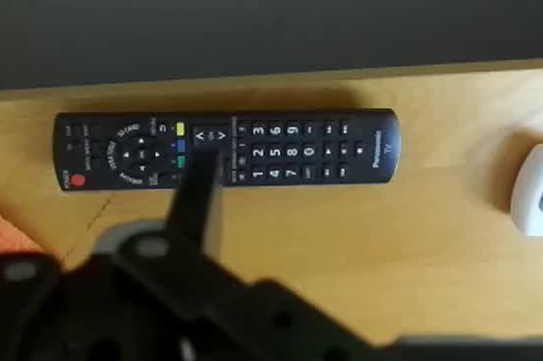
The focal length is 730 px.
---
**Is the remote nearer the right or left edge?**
Left

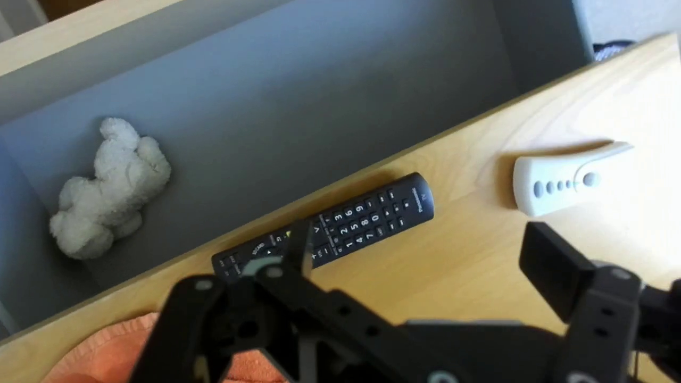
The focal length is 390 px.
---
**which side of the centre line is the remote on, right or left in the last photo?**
Right

